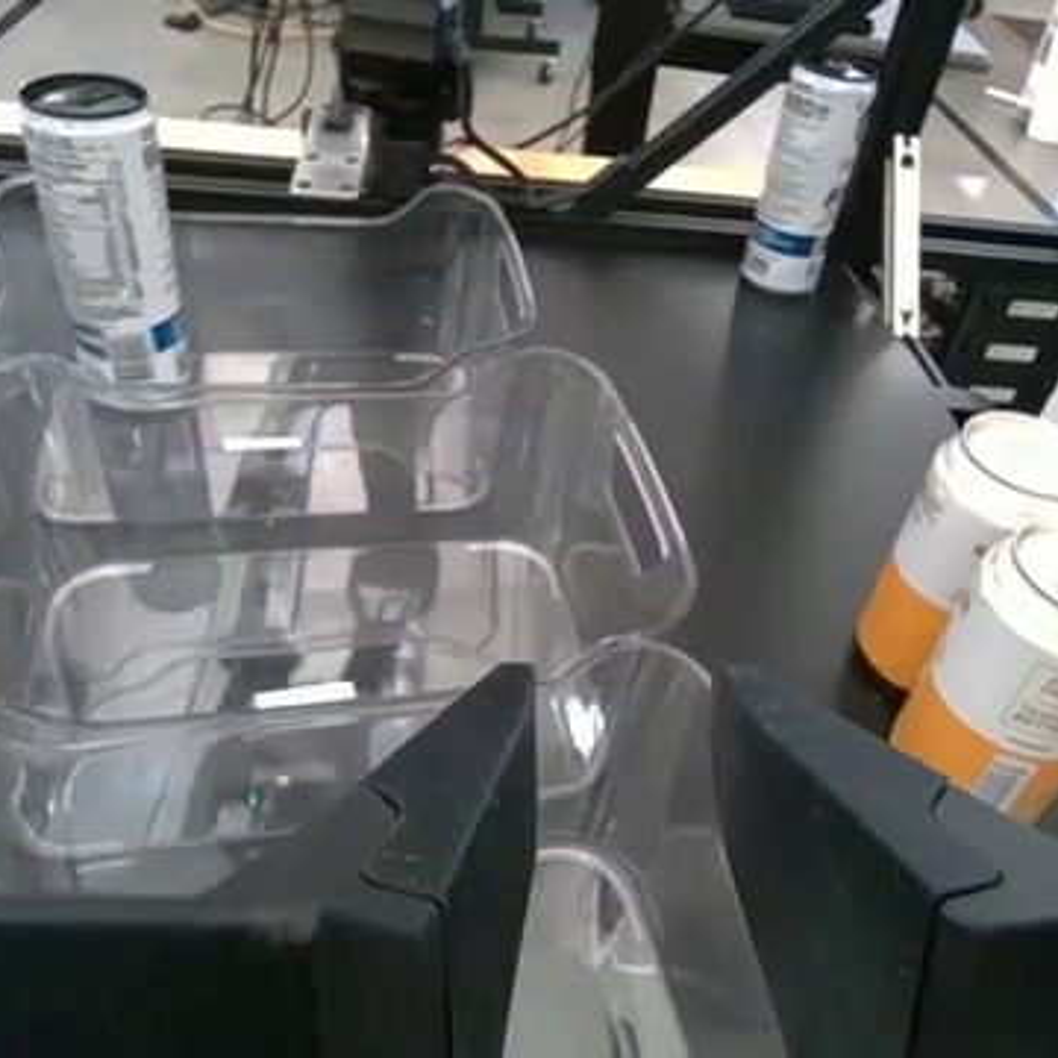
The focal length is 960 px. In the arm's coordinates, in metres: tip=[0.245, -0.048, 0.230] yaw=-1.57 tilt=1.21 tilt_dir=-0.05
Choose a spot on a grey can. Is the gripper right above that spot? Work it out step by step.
Grey can: pixel (110, 236)
Going straight down, the gripper lands: below the image
Offset right in the image ≈ -0.203 m
Offset up in the image ≈ 0.352 m
Image right, in the arm's axes = (cos(yaw), sin(yaw)) = (cos(-1.57), sin(-1.57)) = (0.001, -1.000)
Image up, in the arm's axes = (-sin(yaw), cos(yaw)) = (1.000, 0.001)
Move = offset right · image right + offset up · image up = -0.203 · (0.001, -1.000) + 0.352 · (1.000, 0.001) = (0.352, 0.203) m
Goal = tip + move = (0.245, -0.048) + (0.352, 0.203) = (0.597, 0.155) m
Length of the move = √(0.352² + 0.203²) = 0.406 m
Lined up (within 0.02 m)? 0.406 ≥ 0.02, so no
